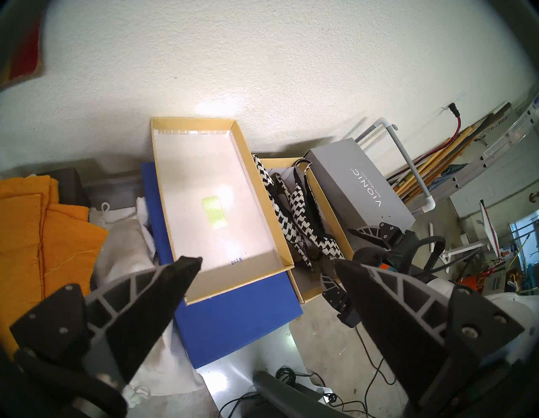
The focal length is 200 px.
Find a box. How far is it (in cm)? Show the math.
Location: (218, 209)
Endpoints: (163, 213), (263, 185)
Span in the image = √((263 − 163)² + (213 − 185)²) = 104 px
Real span ≈ 15.6 cm
Depth = focal length × real span ÷ span in the image = 200 × 15.6 ÷ 104 = 30.0 cm
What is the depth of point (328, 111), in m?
0.474
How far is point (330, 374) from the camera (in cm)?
122.9
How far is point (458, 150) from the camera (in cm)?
130.3
